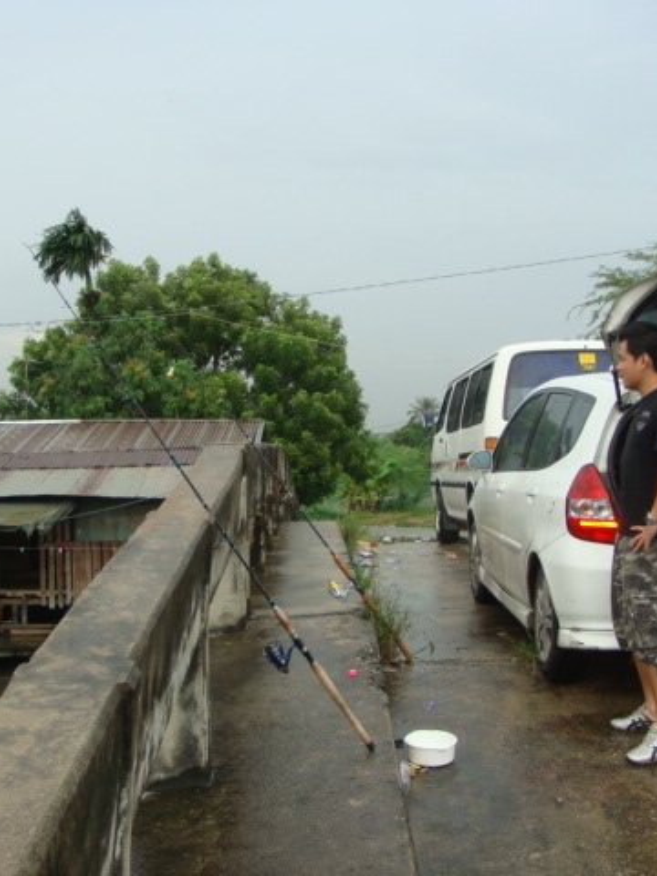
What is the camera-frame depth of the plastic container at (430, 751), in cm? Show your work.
Edges: (402, 742), (458, 742)
Real size across the line of sight: about 22.6 cm
Size in pixels = 458 - 402 = 56 px
Focal length: about 890 px
Distance from the camera = focal length * real size / size in pixels = 890 * 22.6 / 56 = 359.2 cm
